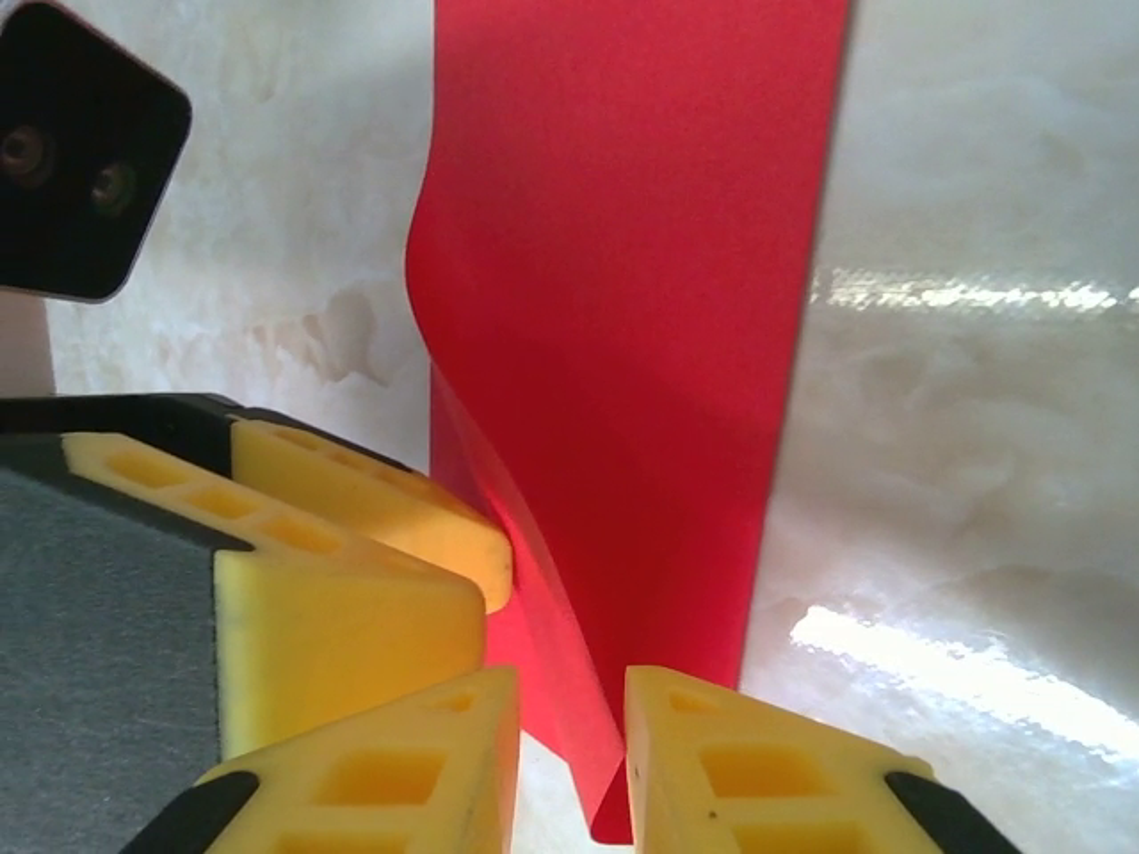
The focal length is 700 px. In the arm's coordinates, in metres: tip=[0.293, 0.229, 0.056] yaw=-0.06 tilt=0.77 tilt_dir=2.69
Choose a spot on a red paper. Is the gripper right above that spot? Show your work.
Red paper: pixel (614, 223)
Where the gripper would land: (741, 594)
Gap right in the picture ~ -0.028 m
Gap up in the picture ~ 0.066 m
Picture right, in the arm's axes = (cos(yaw), sin(yaw)) = (cos(-0.06), sin(-0.06)) = (0.998, -0.060)
Picture up, in the arm's axes = (-sin(yaw), cos(yaw)) = (0.060, 0.998)
Move = gap right * picture right + gap up * picture up = -0.028 * (0.998, -0.060) + 0.066 * (0.060, 0.998) = (-0.024, 0.068) m
New position = tip + move = (0.293, 0.229) + (-0.024, 0.068) = (0.269, 0.297) m
Length of the move = sqrt((-0.024)**2 + 0.068**2) = 0.072 m
Lined up (within 0.02 m)? 0.072 >= 0.02, so no
